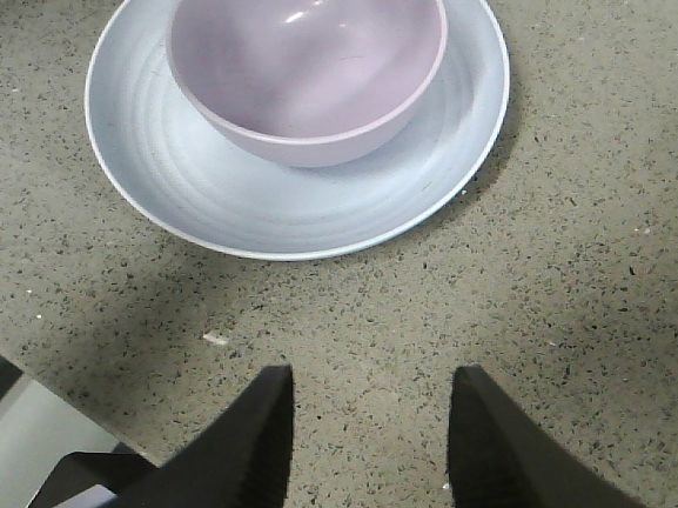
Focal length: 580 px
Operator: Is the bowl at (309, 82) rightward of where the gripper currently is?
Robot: nope
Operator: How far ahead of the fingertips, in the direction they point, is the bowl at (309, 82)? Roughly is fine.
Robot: ~246 mm
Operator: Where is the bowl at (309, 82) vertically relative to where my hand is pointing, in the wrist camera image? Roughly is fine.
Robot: up 49 mm
